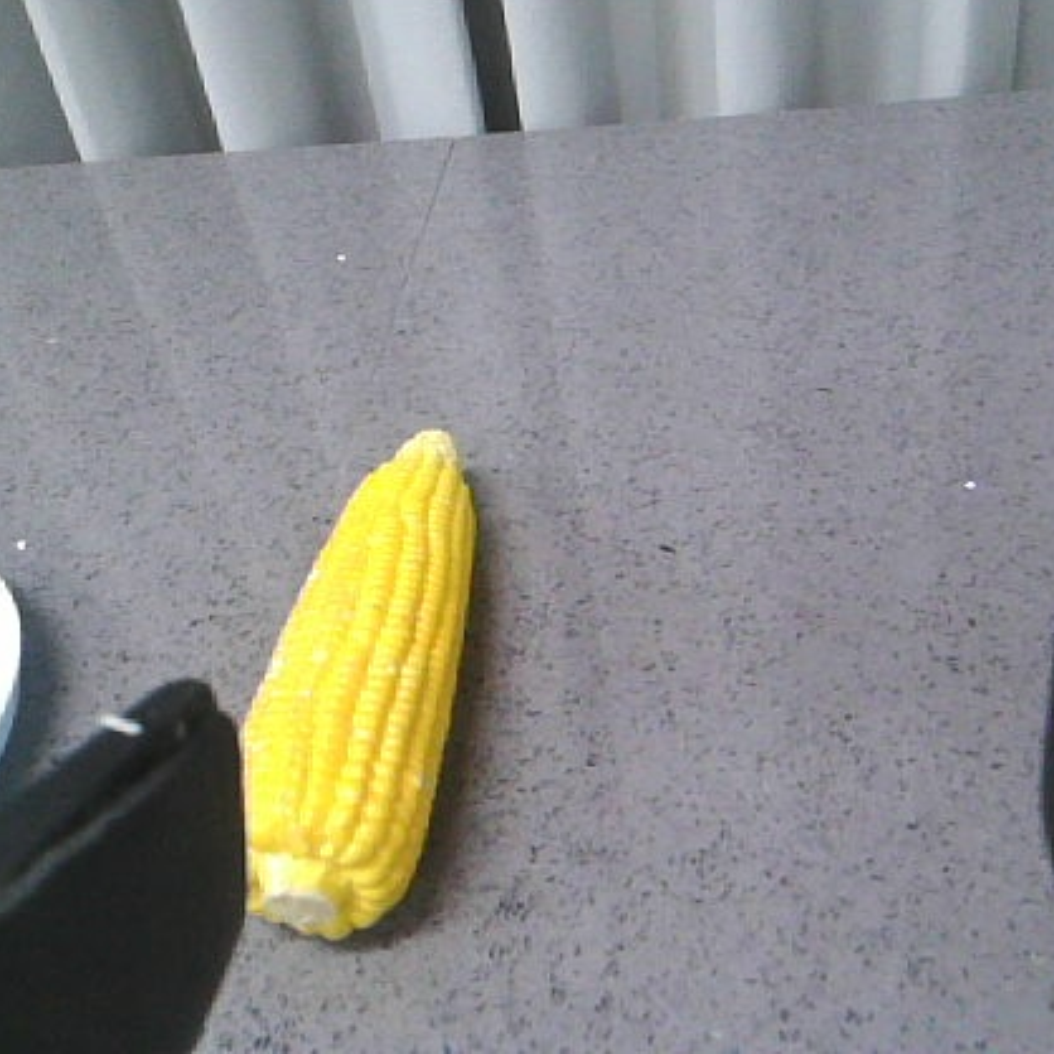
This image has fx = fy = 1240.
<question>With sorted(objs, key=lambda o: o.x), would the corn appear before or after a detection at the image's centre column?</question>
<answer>Before</answer>
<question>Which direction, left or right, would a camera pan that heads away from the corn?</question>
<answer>Right</answer>
